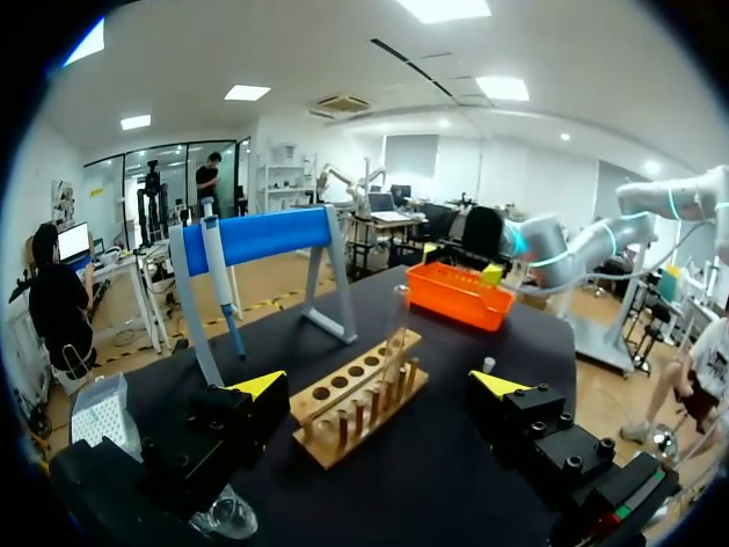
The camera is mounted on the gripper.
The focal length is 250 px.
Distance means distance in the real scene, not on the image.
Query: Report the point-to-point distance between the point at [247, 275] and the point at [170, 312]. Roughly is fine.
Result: 113 centimeters
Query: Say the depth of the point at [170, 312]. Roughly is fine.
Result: 186 centimeters
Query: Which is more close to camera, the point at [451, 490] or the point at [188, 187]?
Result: the point at [451, 490]
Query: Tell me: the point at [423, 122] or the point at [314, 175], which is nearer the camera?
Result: the point at [423, 122]
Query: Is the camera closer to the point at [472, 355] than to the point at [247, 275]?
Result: yes
